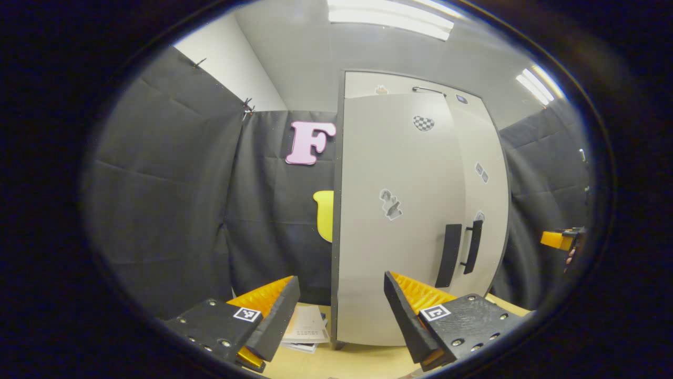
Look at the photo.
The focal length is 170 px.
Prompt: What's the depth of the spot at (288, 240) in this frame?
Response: 82.6cm

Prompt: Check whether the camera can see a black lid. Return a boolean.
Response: false

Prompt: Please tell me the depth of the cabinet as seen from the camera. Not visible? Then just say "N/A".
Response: 30.6cm

